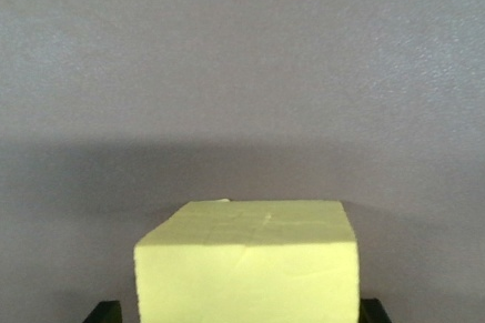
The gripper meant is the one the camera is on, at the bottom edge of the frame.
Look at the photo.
Laterally, the yellow block lies away from the gripper tips by 5mm to the right.
In the gripper's frame, the yellow block sits relative to its pointing line, up or down, at 29mm up.
